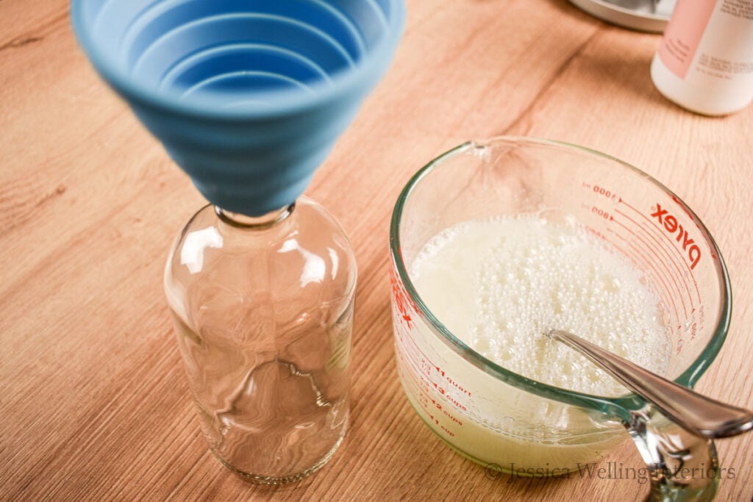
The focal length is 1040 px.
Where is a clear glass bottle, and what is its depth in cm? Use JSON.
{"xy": [265, 335], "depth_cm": 50.0}
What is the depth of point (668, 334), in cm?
51.7
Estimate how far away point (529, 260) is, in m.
0.548
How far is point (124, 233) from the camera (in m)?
0.588
